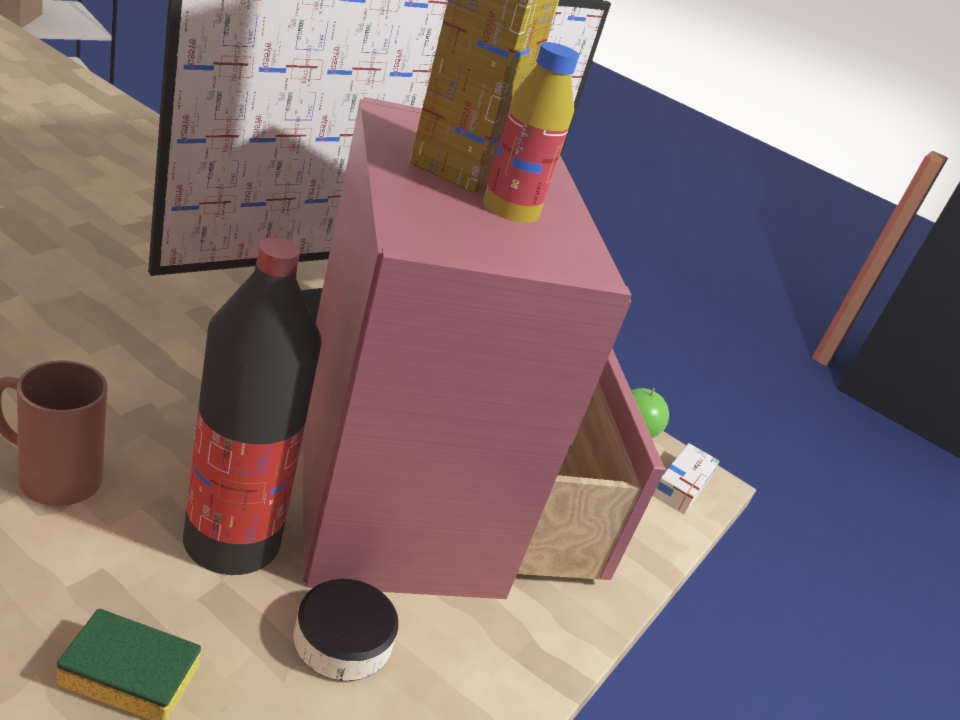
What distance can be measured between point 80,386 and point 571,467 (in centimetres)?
49.6

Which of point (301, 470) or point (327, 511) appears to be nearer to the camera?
point (327, 511)

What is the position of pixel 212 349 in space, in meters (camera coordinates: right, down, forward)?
(-0.204, -0.008, 0.725)

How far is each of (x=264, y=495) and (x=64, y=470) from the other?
188mm

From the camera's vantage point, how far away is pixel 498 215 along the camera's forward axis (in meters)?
0.765

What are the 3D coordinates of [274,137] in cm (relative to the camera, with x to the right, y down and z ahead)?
(-20.9, -22.6, 96.6)

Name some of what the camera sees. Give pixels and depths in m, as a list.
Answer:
- bottle [533, 136]: 0.725 m
- can [345, 629]: 0.784 m

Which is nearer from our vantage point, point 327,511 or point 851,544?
point 327,511

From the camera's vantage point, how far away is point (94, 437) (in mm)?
835

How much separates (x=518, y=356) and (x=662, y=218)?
10.671 ft

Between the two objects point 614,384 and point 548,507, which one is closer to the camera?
point 548,507

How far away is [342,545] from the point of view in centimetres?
82.7

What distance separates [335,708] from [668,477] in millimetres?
478

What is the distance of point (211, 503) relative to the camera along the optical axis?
0.797 m

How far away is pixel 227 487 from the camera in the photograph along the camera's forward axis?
0.783 m

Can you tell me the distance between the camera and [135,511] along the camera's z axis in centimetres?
87.2

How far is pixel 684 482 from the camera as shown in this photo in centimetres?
107.6

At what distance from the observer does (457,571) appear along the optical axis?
869mm
